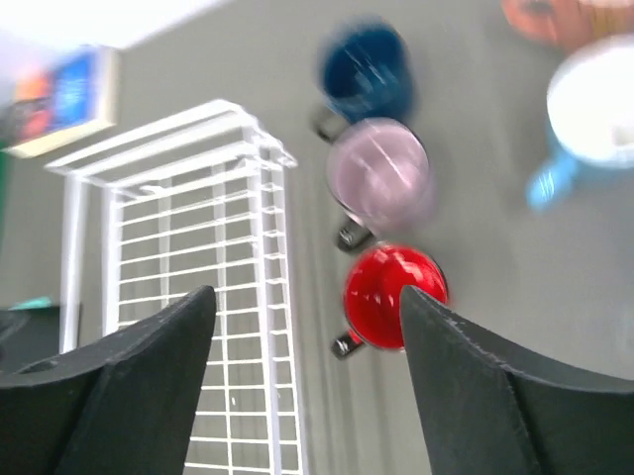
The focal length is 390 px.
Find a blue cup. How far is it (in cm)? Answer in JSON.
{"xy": [367, 76], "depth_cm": 42.5}
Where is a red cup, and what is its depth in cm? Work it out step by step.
Pixel: (388, 267)
Endpoints: (383, 348), (407, 247)
Size in the image = √((407 - 383)² + (348 - 247)²) = 104 px
Physical size ≈ 9.1 cm
Depth = focal length × physical size / size in the image = 390 × 9.1 / 104 = 34.1 cm
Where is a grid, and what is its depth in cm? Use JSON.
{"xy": [194, 215], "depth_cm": 53.4}
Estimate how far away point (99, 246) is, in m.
0.600
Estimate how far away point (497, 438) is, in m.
0.072
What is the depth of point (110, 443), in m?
0.072
